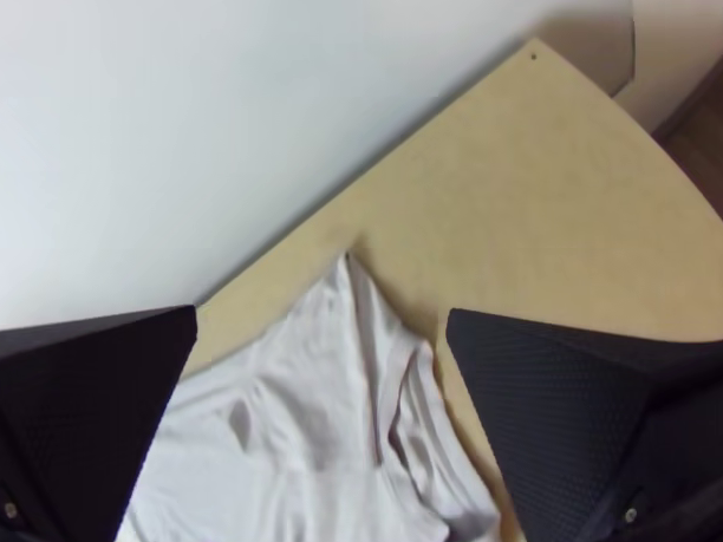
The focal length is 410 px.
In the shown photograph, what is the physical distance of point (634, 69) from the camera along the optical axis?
1.874 ft

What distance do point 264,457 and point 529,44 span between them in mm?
533

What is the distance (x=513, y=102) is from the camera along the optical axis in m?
0.36

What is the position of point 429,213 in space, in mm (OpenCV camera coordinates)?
(65, -54, 384)

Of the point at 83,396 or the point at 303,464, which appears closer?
the point at 83,396

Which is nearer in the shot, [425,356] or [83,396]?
[83,396]

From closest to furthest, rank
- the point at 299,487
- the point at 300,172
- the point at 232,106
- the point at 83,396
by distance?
the point at 83,396 < the point at 232,106 < the point at 299,487 < the point at 300,172

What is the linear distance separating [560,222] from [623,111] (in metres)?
0.13

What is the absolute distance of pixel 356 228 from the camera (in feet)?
1.39

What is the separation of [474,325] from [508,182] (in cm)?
28.4

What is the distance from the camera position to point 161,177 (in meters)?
0.36

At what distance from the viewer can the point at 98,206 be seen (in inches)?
13.83

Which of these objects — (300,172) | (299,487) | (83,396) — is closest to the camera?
(83,396)

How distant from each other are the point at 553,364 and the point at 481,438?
0.28 meters

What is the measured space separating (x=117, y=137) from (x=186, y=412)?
36.3 centimetres

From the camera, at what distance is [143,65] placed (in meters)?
0.26

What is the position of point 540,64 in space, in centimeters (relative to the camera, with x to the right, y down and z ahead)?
(19.0, -20.4, 34.9)

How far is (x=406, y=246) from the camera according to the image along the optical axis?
387mm

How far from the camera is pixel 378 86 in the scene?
1.285 feet

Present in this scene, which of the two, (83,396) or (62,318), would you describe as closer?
(83,396)

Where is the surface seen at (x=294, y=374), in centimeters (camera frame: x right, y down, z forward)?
(-6.8, 11.1, 41.7)

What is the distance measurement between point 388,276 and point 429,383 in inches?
4.31

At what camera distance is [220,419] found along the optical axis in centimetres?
45.3
